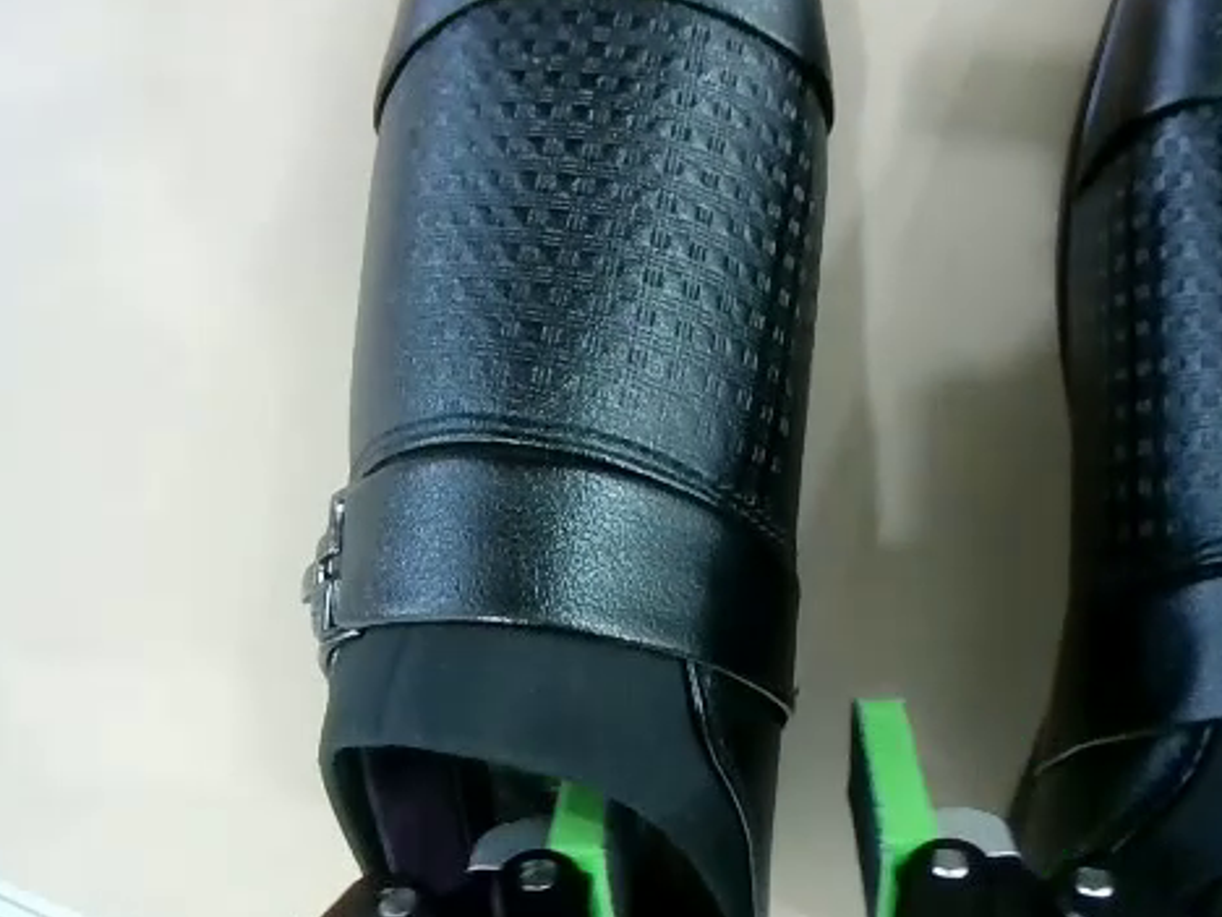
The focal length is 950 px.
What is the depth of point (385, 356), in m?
0.130
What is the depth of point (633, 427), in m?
0.123
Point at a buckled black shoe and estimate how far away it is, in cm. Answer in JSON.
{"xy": [552, 591], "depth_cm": 11.5}
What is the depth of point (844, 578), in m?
0.205
